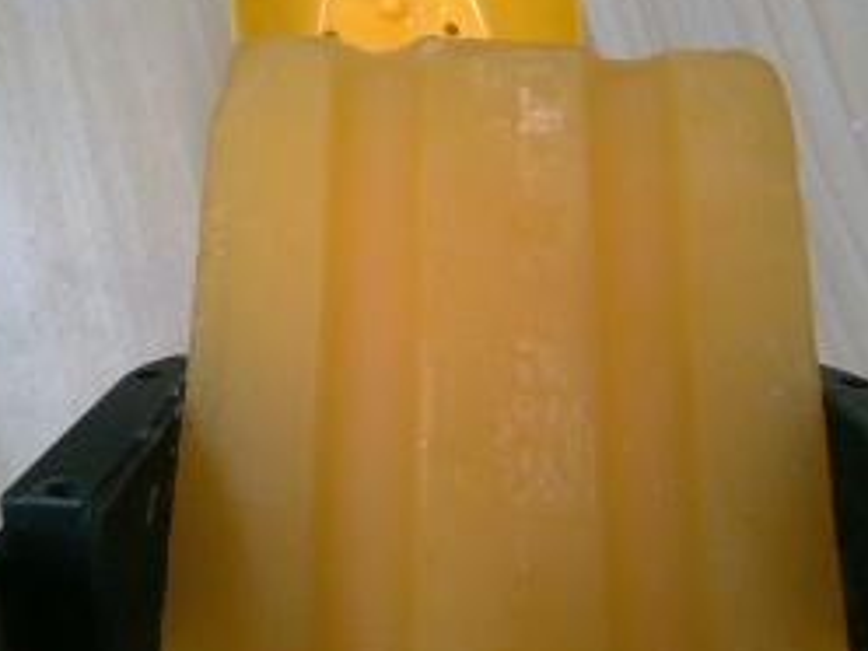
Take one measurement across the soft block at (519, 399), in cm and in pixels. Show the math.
Physical span ≈ 6.5 cm
Opposite edges: (187, 399), (817, 399)
Apparent span = 817 - 187 = 630 px
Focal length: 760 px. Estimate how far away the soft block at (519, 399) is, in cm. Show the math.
Distance = focal length · physical span / apparent span = 760 · 6.5 / 630 = 7.8 cm
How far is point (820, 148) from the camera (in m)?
0.232
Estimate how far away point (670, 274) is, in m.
0.080
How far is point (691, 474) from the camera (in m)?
0.076
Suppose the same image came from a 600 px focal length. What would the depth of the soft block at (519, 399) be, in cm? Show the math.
Distance = focal length · physical span / apparent span = 600 · 6.5 / 630 = 6.2 cm
